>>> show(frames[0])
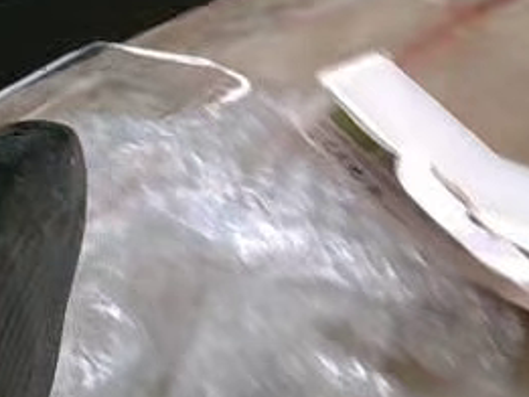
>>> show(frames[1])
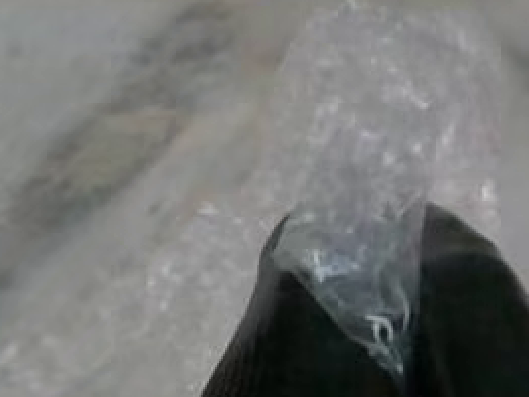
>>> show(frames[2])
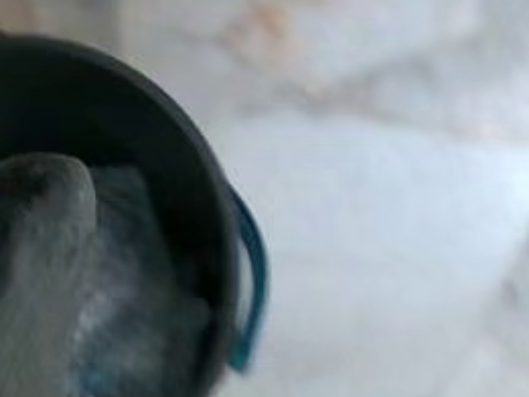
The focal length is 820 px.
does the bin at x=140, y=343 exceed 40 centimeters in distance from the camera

Yes

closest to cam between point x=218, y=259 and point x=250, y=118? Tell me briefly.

Going with point x=218, y=259.

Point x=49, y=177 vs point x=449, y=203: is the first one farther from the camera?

No

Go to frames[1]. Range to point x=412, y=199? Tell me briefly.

Somewhere near 7.9 centimeters.

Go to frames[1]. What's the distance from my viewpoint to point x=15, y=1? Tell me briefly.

Close to 73.4 centimeters.

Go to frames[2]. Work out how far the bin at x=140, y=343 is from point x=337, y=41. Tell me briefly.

Straight line: 34.0 centimeters.

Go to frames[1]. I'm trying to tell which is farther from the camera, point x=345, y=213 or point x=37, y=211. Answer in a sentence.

I'd go with point x=37, y=211.

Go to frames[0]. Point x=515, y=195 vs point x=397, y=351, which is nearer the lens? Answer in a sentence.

Point x=397, y=351 is closer.

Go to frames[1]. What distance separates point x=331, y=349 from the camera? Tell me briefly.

Close to 6.2 centimeters.

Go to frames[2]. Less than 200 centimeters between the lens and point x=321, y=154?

Yes

